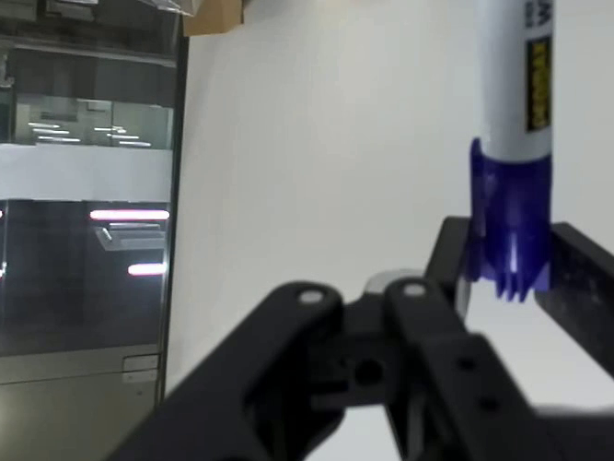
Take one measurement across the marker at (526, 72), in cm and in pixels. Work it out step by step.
Actual size ≈ 1.4 cm
Edges: (482, 72), (553, 73)
Size in the image = sqrt((553 - 482)^2 + (73 - 72)^2) = 71 px
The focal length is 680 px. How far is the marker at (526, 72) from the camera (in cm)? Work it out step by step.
Distance from the camera = focal length * actual size / size in the image = 680 * 1.4 / 71 = 13.4 cm
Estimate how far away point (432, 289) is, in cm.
12.4
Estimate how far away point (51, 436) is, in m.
2.660
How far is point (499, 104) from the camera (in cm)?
13.9
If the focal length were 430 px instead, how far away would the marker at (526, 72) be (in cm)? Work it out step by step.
Distance from the camera = focal length * actual size / size in the image = 430 * 1.4 / 71 = 8.5 cm
